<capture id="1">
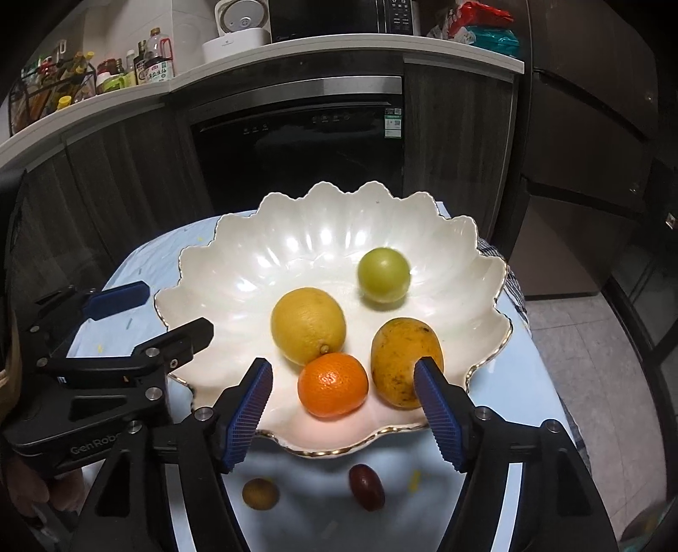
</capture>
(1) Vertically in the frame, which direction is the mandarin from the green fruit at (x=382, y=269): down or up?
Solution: down
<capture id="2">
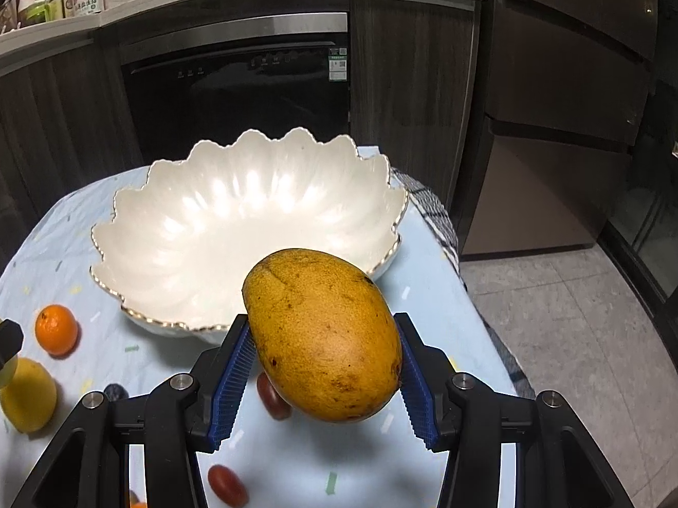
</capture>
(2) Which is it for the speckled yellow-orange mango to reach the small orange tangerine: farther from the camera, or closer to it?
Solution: farther
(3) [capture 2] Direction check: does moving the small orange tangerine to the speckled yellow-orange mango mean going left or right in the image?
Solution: right
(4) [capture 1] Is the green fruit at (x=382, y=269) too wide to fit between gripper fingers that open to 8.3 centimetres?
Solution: no
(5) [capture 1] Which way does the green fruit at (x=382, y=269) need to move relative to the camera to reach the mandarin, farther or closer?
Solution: closer
